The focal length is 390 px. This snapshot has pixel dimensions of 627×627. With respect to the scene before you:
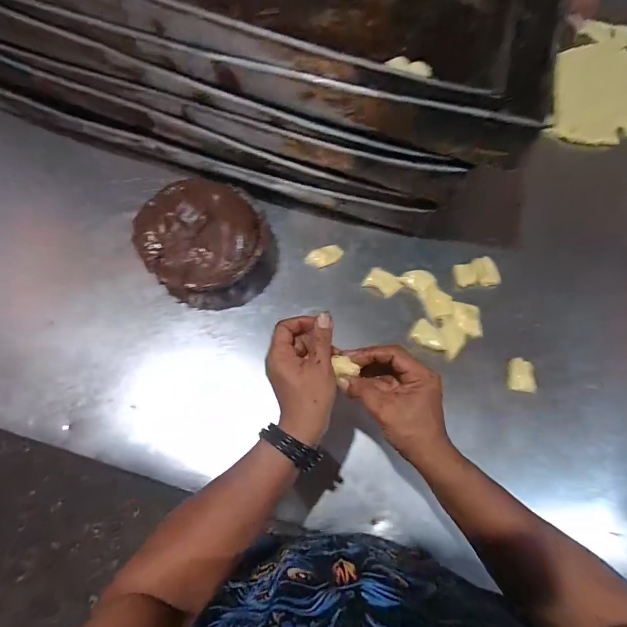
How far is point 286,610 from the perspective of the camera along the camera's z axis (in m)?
0.222

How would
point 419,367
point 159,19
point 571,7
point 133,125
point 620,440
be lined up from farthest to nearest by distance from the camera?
point 571,7 > point 133,125 > point 620,440 > point 159,19 > point 419,367

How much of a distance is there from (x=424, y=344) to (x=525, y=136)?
10.77 inches

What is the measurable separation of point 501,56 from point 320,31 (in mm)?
257

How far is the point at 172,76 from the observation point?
0.529m

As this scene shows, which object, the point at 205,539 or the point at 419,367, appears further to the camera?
the point at 419,367

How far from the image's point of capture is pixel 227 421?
0.531m

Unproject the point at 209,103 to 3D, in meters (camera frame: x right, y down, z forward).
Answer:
(-0.140, -0.274, 0.542)

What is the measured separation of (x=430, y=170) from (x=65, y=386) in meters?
0.567

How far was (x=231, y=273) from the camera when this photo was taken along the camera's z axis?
522 mm

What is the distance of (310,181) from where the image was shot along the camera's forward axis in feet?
1.965

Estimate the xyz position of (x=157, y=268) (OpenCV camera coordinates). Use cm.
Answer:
(-21.1, -5.7, 51.8)

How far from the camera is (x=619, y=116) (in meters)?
0.752

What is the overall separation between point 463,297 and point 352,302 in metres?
0.168

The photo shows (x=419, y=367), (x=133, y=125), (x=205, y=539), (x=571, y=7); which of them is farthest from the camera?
(x=571, y=7)

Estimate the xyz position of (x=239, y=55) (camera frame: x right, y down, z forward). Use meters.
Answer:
(-0.086, -0.288, 0.472)

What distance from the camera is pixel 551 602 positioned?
27.8 centimetres

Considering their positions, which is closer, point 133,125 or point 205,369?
point 205,369

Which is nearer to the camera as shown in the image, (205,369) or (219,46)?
(219,46)

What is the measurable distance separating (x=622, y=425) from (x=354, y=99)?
1.779ft

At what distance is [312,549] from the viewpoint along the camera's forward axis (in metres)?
0.352

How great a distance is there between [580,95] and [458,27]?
32.0 cm

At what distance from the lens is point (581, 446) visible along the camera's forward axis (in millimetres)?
516
